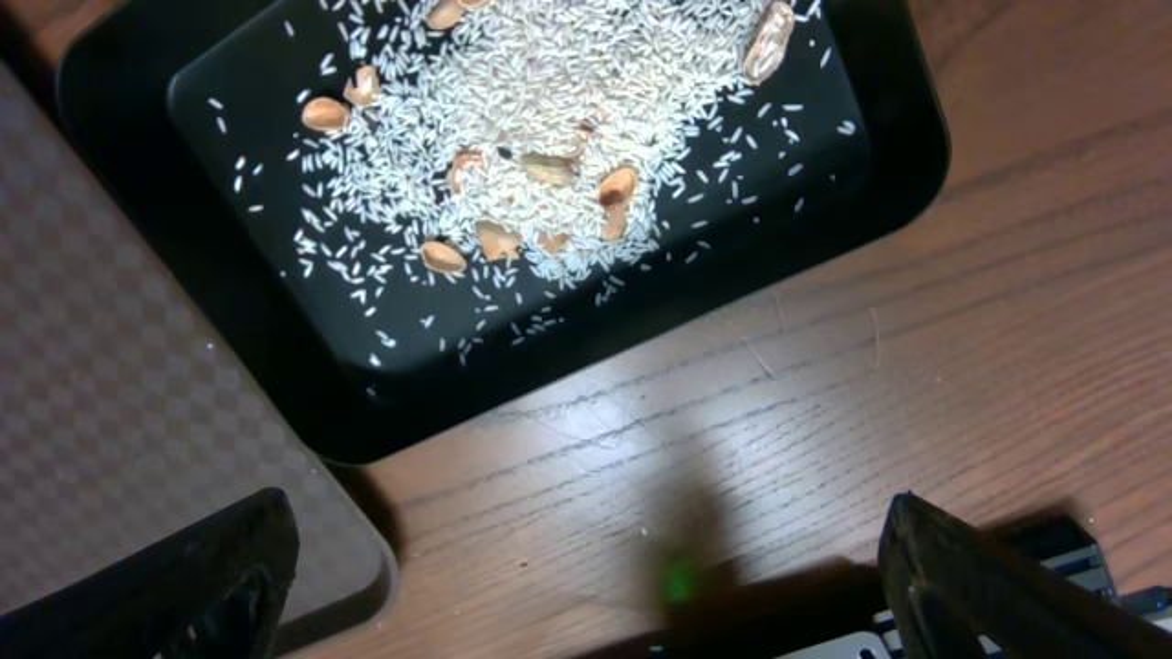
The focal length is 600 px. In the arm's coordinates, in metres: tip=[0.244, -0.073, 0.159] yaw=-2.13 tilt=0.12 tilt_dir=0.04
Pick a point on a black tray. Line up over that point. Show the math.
Black tray: at (359, 409)
Spot straight below the gripper: (610, 280)
Gap right in the image ~ -0.117 m
Gap up in the image ~ -0.065 m
Image right, in the arm's axes = (cos(yaw), sin(yaw)) = (cos(-2.13), sin(-2.13)) = (-0.531, -0.848)
Image up, in the arm's axes = (-sin(yaw), cos(yaw)) = (0.848, -0.531)
Move = gap right * image right + gap up * image up = -0.117 * (-0.531, -0.848) + (-0.065) * (0.848, -0.531) = (0.007, 0.134) m
Goal = tip + move = (0.244, -0.073) + (0.007, 0.134) = (0.251, 0.061) m
Distance to move = sqrt(0.007**2 + 0.134**2) = 0.134 m
Lined up before the move (within 0.02 m)? 0.134 >= 0.02, so no
